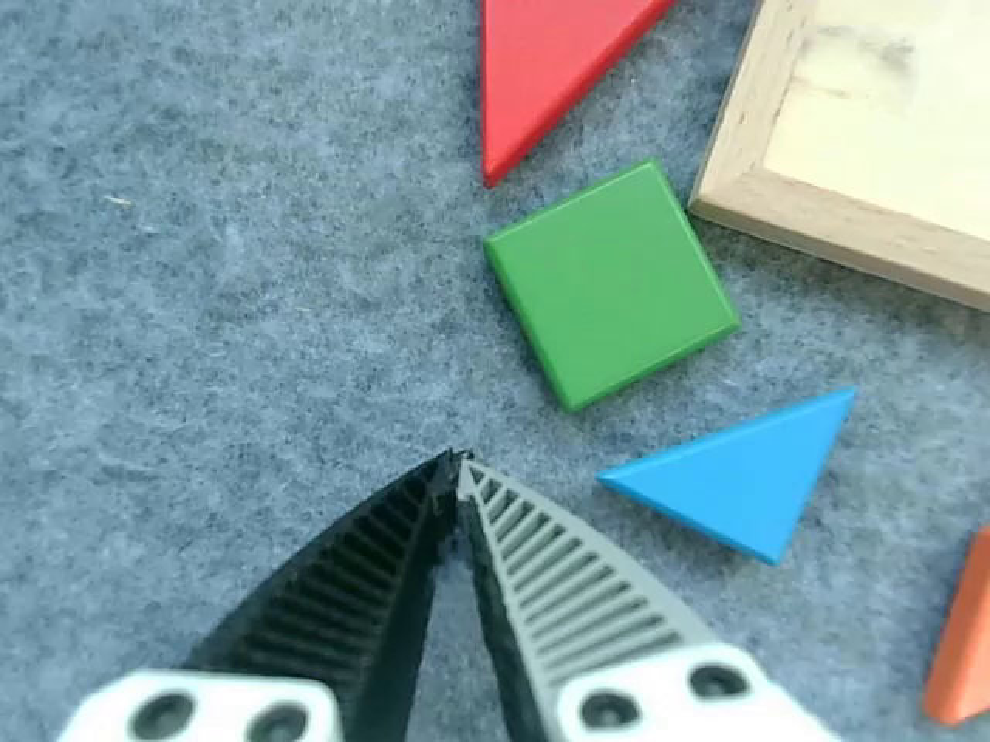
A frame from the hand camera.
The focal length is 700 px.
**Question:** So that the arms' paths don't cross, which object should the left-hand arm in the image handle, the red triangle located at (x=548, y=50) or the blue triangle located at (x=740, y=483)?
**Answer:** the red triangle

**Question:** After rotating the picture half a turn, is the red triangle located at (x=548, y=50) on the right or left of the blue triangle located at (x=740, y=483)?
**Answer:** right

